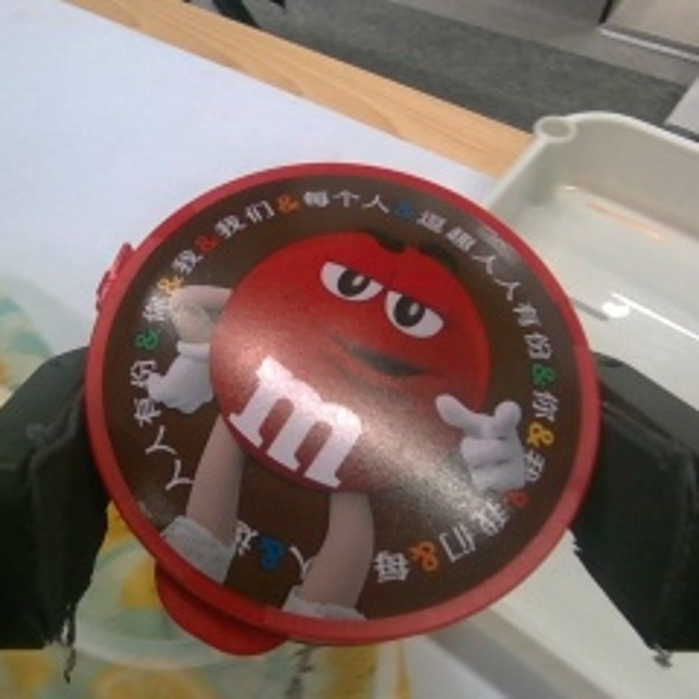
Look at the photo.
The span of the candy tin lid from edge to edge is 64mm.
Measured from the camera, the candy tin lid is 80mm away.
